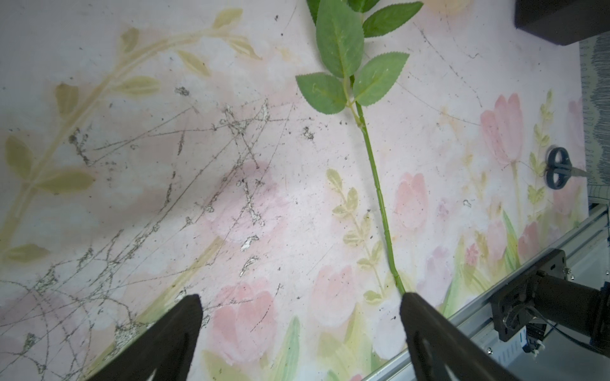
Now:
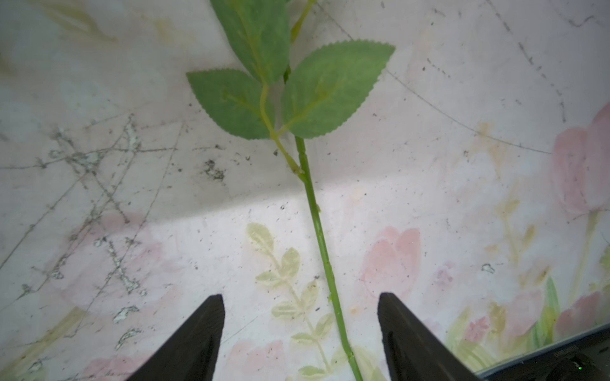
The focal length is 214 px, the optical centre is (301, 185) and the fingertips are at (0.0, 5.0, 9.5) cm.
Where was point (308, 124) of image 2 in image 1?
[367, 97]
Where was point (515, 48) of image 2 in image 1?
[448, 68]
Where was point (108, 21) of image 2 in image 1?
[259, 49]
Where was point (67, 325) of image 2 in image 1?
[209, 254]
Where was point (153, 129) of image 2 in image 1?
[277, 107]
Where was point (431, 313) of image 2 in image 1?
[441, 240]
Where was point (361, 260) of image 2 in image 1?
[393, 197]
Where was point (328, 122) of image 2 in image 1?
[376, 95]
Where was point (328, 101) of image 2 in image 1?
[378, 82]
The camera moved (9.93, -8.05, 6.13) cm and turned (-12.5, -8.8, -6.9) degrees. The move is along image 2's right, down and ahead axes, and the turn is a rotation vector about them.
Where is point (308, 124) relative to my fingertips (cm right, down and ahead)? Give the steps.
In image 1: (367, 97)
Lens distortion: small
Without the rotation = (367, 97) rotated by (12.5, 8.8, 6.9) degrees = (432, 40)
Parallax in x = 432 − 308 = 124 px
Pixels from centre = 432 − 301 = 131 px
Depth = (focal length × move right − pixels from centre × move ahead) ÷ parallax = (214 × 9.93 − 131 × 6.13) ÷ 124 = (2125.02 − 803.03) ÷ 124 = 1321.99 ÷ 124 = 10.7 cm
Right of the camera ≈ 0.4 cm
Down from the camera ≈ -2.9 cm
From the fingertips = (right, down, depth) − fingertips = (0.4, -2.9, 10.7) − (0.0, 5.0, 9.5) = (0.4, -7.9, 1.2) cm
Between the fingers? no
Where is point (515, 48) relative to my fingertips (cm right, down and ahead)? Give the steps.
In image 1: (448, 68)
Lens distortion: small, but non-square pixels can throw off triangulation
Depth by eye ≈ 14.7 cm
Right of the camera ≈ 14.8 cm
Down from the camera ≈ -8.8 cm
From the fingertips = (right, down, depth) − fingertips = (14.8, -8.8, 14.7) − (0.0, 5.0, 9.5) = (14.8, -13.8, 5.2) cm
Between the fingers? no
